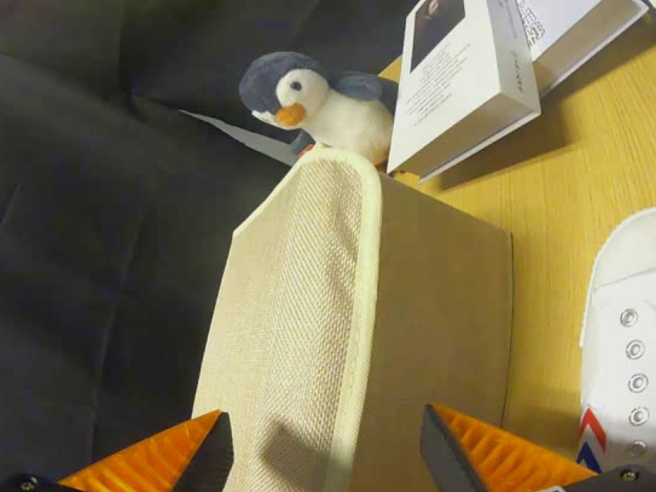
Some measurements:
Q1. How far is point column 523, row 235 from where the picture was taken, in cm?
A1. 27.8cm

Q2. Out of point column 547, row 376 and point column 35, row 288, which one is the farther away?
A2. point column 35, row 288

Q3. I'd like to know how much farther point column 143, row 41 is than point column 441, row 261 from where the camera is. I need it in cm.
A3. 45.3cm

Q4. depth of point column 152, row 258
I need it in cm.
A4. 86.9cm

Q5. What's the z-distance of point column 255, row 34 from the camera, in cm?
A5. 64.6cm

